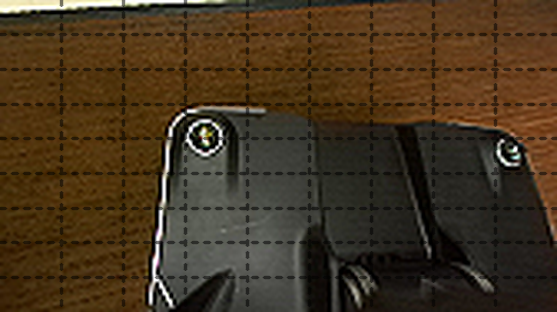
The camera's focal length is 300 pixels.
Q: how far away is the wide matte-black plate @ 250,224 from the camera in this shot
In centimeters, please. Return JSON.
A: {"estimate_cm": 42.7}
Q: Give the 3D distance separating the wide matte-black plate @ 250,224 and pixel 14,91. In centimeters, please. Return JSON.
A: {"estimate_cm": 64.9}
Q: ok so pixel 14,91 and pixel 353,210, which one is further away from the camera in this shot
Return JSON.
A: {"estimate": "pixel 14,91"}
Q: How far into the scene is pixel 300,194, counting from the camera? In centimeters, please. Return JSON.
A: {"estimate_cm": 45.1}
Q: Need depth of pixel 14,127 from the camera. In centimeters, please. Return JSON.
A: {"estimate_cm": 65.0}
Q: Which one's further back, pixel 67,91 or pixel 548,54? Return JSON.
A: {"estimate": "pixel 548,54"}
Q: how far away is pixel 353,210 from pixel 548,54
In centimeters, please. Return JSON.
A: {"estimate_cm": 108.1}
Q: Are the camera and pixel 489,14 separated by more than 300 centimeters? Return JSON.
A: {"estimate": false}
